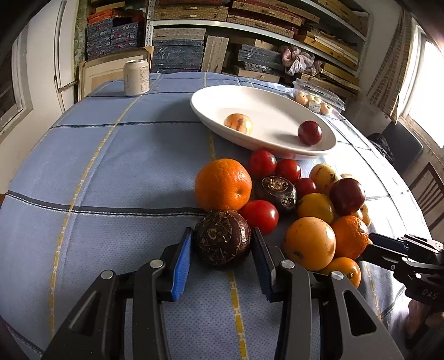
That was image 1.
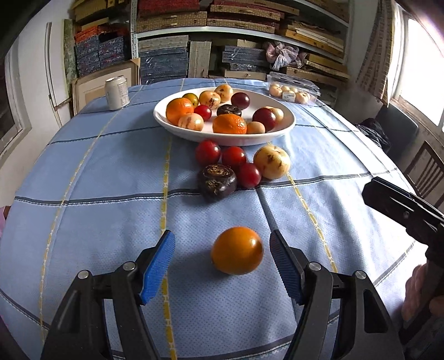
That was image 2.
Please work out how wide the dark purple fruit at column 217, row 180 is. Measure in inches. 1.5 inches
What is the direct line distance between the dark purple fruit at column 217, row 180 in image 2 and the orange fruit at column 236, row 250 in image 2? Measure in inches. 3.2 inches
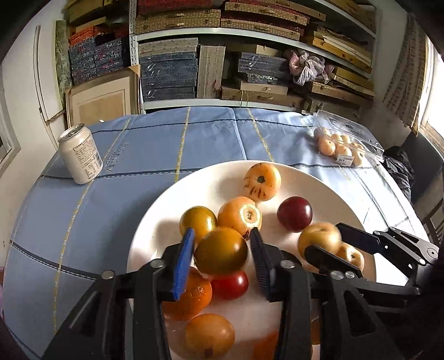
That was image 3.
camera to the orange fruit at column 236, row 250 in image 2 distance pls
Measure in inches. 4.3 inches
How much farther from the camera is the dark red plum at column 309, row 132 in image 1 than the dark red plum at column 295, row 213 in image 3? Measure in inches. 2.4 inches
